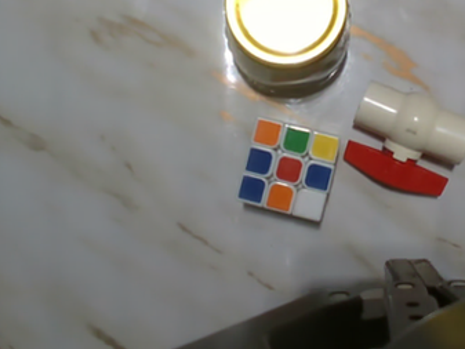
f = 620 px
Question: After rotating the frame by 180°, which direction from the gold-lidded jar, right or left, would you look to find the red handle?
Answer: Left

Question: To set a block down between the colour cube at (287, 168) and the red handle in the image, which side of the red handle should it go on, left or right?
Answer: Left

Question: Calling sorted(objects, key=lambda o: o.y) on pixel coordinates with y pointing down, which is first, the gold-lidded jar or the colour cube at (287, 168)?
Answer: The gold-lidded jar

